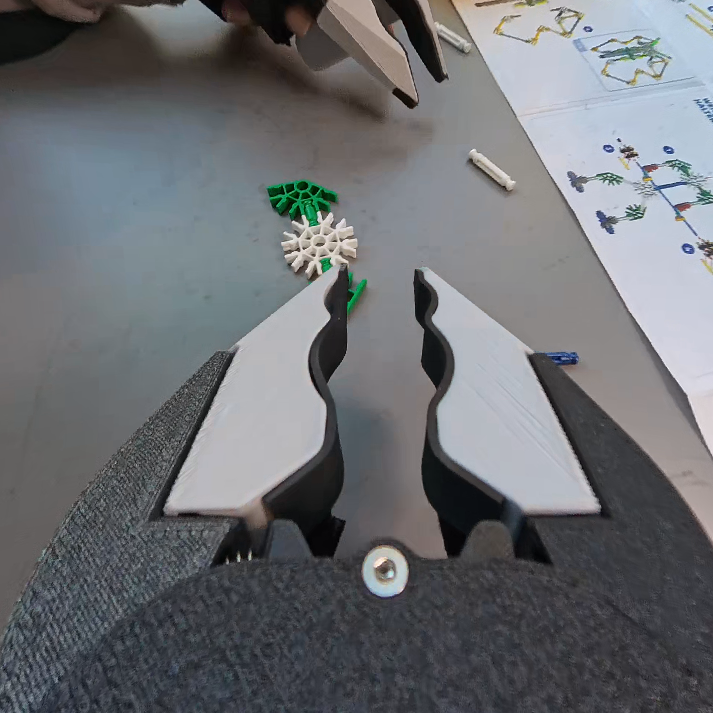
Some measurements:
[request] How far is the white snowflake connector at (317, 243) from point (171, 461)?
[reply] 15.3 cm
[request] Any idea how far point (513, 628) is from the printed instruction sheet at (683, 146)?
[reply] 30.2 cm
[request] distance from camera to the printed instruction sheet at (683, 146)?
[reply] 22.2 cm
[request] depth of the white snowflake connector at (317, 243)
[reply] 20.6 cm
[request] Judging by depth only, is point (324, 207) nearer to the viewer than point (171, 461)?
[reply] No
[request] For this image, determine the depth of point (439, 661).
[reply] 4.8 cm
[request] From the camera, how far is point (412, 390)?
[reply] 18.0 cm
